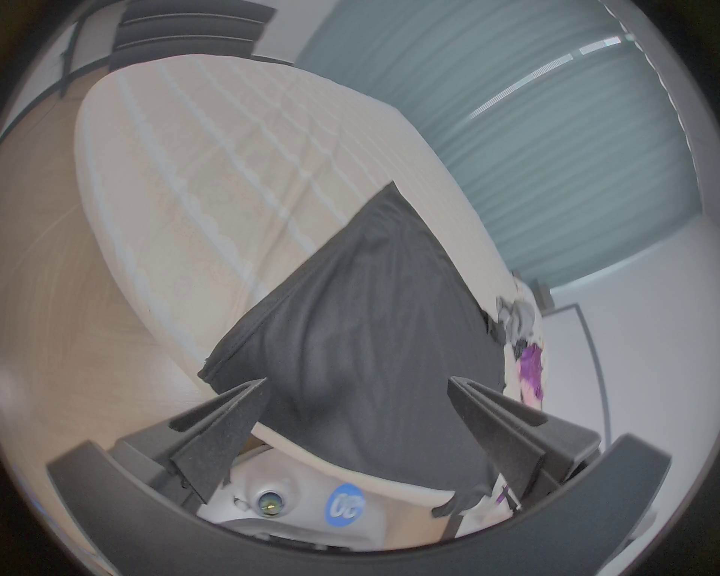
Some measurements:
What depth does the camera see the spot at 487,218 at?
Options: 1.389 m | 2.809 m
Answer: 1.389 m
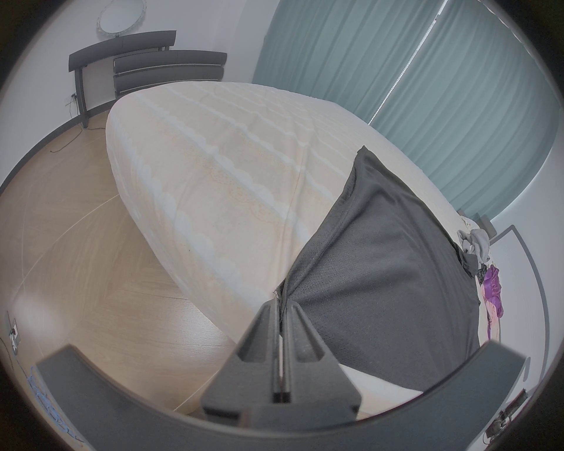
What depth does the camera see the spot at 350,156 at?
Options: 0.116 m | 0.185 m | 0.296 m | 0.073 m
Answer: 0.296 m
